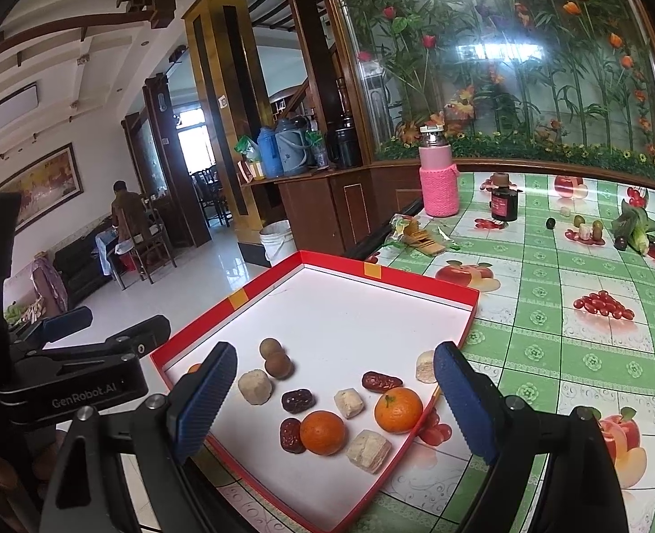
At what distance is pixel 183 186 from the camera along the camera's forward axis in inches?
126.46

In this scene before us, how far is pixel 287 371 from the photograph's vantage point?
0.776ft

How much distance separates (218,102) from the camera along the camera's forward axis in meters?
1.771

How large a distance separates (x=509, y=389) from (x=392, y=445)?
0.107m

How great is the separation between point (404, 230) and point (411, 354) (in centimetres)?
24.7

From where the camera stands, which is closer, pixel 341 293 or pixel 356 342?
pixel 356 342

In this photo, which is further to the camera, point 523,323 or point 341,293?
point 341,293

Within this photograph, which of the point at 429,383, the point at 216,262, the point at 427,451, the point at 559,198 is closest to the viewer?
the point at 427,451

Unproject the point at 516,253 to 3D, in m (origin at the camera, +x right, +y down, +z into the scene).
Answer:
(0.284, -0.021, 0.347)

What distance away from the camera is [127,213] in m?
2.439

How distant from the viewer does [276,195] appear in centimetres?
218.6

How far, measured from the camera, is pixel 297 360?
257 millimetres

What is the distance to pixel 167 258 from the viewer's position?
320.3cm

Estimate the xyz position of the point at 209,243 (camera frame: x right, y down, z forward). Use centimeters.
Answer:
(-155.4, -30.2, 340.2)

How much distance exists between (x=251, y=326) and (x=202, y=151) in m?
4.626

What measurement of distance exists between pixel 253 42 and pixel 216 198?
260.7 cm

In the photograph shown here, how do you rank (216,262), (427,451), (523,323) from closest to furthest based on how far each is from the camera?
(427,451)
(523,323)
(216,262)

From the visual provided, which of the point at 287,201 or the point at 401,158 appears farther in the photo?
the point at 287,201

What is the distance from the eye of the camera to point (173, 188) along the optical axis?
3132 millimetres

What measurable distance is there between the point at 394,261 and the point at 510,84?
1.229 meters

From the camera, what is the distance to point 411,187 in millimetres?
1389

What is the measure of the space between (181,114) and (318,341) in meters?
5.398

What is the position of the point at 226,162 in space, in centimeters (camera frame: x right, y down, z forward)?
(-82.8, -85.4, 205.5)
